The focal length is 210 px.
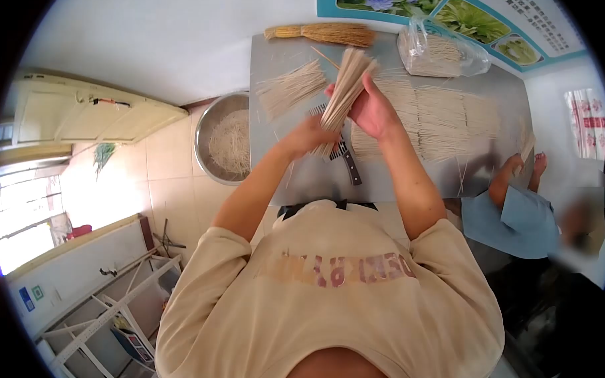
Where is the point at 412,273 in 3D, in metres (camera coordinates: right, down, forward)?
(0.164, 0.127, 0.255)

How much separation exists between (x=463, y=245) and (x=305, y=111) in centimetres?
60.6

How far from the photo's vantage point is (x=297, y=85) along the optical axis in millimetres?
648

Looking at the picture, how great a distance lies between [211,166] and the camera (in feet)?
4.771

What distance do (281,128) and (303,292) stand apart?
56.3cm

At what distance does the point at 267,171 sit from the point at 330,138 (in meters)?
0.149

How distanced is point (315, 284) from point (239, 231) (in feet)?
0.641

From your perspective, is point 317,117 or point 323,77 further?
point 323,77

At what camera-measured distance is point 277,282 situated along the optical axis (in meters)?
0.269

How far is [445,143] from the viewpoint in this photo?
2.088 feet

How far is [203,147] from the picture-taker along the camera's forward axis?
1429 mm

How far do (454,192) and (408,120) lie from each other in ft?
1.956

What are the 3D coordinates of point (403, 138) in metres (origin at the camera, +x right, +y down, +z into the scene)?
(0.196, -0.098, 0.357)

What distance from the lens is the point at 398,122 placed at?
35.5 cm

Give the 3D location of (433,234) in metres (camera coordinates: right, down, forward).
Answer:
(0.242, 0.084, 0.316)

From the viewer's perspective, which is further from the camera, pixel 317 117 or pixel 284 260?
pixel 317 117

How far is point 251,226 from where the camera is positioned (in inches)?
15.97

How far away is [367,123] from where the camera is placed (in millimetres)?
395

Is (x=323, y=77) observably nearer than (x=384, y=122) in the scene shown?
No

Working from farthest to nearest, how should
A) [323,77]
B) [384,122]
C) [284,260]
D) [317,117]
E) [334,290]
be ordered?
1. [323,77]
2. [317,117]
3. [384,122]
4. [284,260]
5. [334,290]

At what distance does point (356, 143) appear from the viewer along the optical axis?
672 mm

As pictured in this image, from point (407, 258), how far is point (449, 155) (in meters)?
0.582

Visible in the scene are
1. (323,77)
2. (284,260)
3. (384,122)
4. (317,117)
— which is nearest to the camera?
(284,260)
